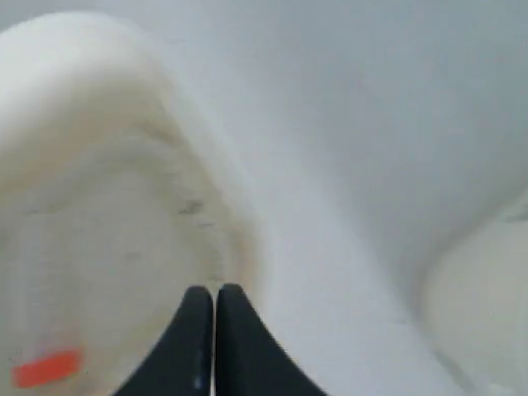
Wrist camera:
<question>Measure the orange cap at (x=48, y=368) for me, longest side. [centimeters] Leave out the unit.</question>
<answer>4.5</answer>
<question>what depth is the orange cap at (x=48, y=368) at
[centimeters] Leave out the unit.</question>
<answer>32.6</answer>
<question>What's the orange cap at (x=48, y=368)'s width? [centimeters] Leave out the unit.</question>
<answer>1.5</answer>
